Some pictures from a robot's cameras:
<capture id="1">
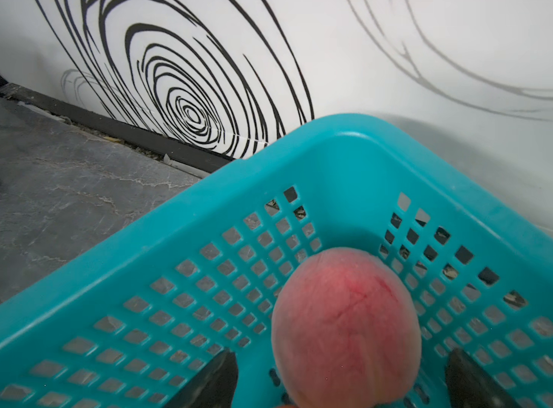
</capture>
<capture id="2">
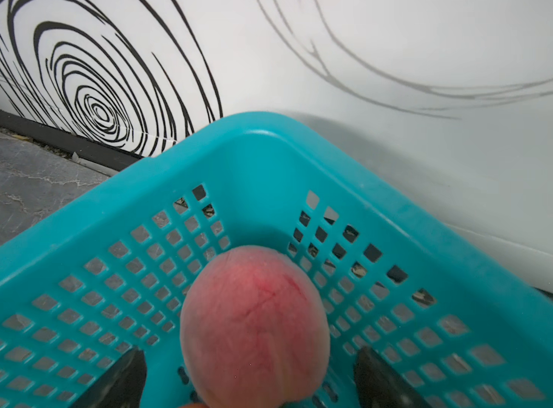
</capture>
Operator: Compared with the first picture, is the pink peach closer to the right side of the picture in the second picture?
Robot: No
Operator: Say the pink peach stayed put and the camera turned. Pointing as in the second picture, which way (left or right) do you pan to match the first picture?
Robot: Left
